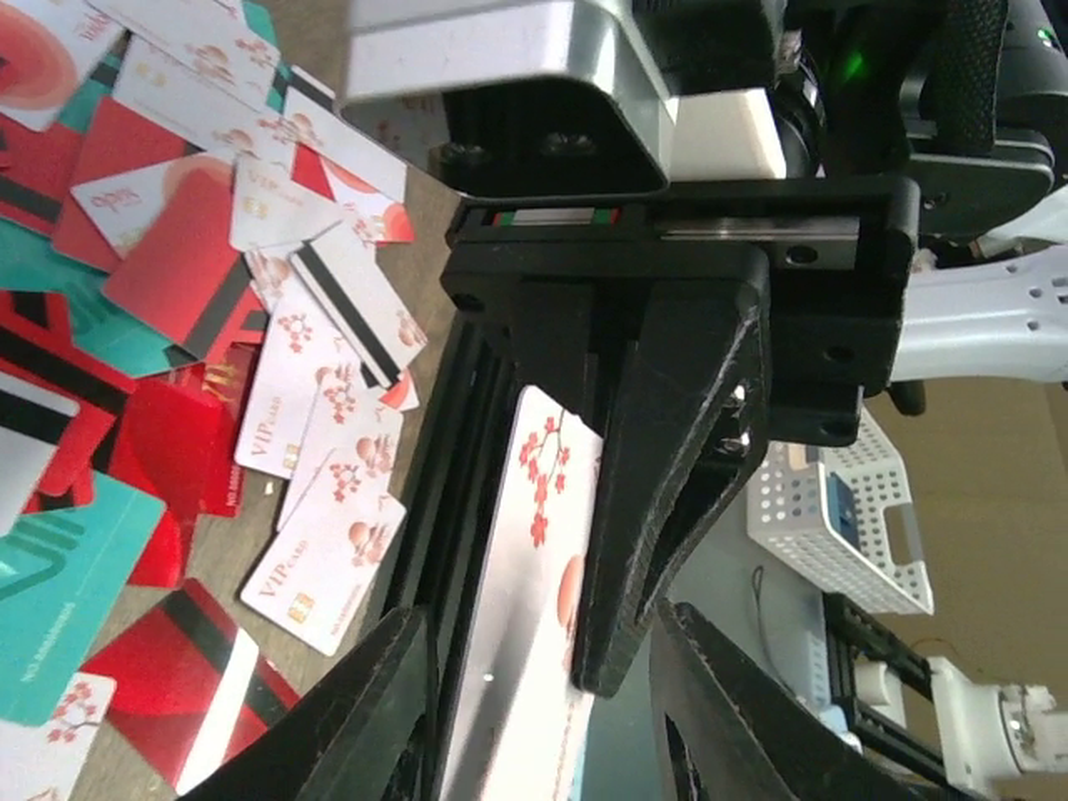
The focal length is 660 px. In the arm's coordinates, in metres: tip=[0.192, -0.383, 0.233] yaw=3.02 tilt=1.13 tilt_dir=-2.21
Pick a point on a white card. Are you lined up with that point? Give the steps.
White card: pixel (42, 758)
Spot straight below the gripper: (523, 647)
Error right in the picture: about -0.012 m
Error up in the picture: about -0.019 m
Picture right, in the arm's axes = (cos(yaw), sin(yaw)) = (cos(3.02), sin(3.02)) = (-0.993, 0.121)
Picture up, in the arm's axes = (-sin(yaw), cos(yaw)) = (-0.121, -0.993)
Move = error right * picture right + error up * picture up = -0.012 * (-0.993, 0.121) + (-0.019) * (-0.121, -0.993) = (0.014, 0.017) m
Target = tip + move = (0.192, -0.383) + (0.014, 0.017) = (0.206, -0.366) m
Distance to move = sqrt(0.014^2 + 0.017^2) = 0.022 m
Lined up (within 0.02 m)? 0.022 >= 0.02, so no
